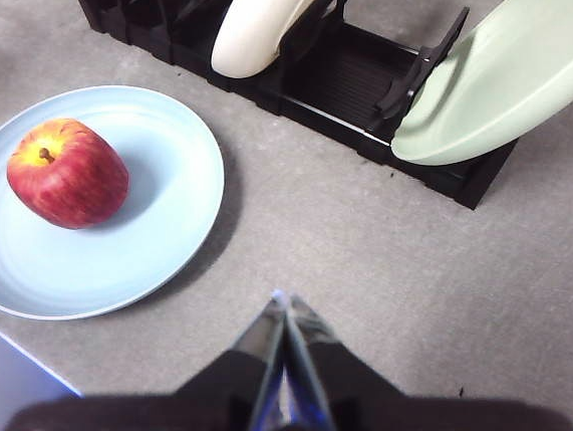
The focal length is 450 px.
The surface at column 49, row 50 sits 440 millimetres from the camera.
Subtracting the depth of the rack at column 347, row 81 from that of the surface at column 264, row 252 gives -77 millimetres.
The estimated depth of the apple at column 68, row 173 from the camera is 288 millimetres.
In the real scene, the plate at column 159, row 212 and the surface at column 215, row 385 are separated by 278 millimetres, point to point.
